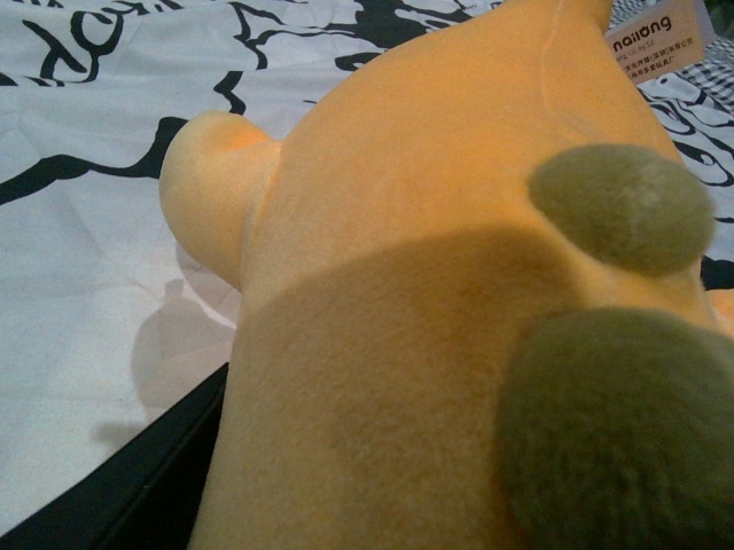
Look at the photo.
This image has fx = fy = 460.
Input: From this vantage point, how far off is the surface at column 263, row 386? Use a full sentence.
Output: The depth at the surface at column 263, row 386 is 7.0 cm.
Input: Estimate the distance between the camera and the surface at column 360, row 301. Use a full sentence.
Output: The surface at column 360, row 301 lies at roughly 6.4 cm from the camera.
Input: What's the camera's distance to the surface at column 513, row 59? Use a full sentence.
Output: From the lens, the surface at column 513, row 59 is about 9.8 cm away.
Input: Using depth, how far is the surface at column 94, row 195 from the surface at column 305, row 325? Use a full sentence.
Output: The straight-line distance between the surface at column 94, row 195 and the surface at column 305, row 325 is 16.8 cm.
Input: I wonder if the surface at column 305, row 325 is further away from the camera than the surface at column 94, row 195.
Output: no
